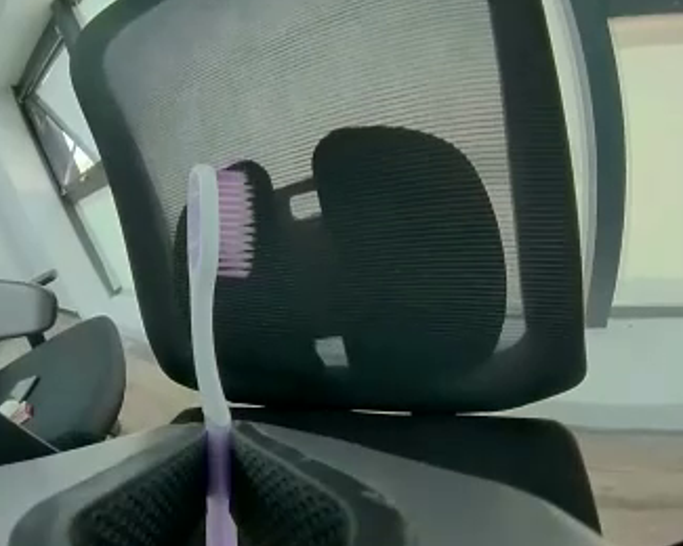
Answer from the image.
Along the camera's viewing axis, the surface at 122,311 is 172.4cm out.
The surface at 391,87 sits 24.3cm from the camera.
The camera is separated from the surface at 66,204 by 157.5cm.
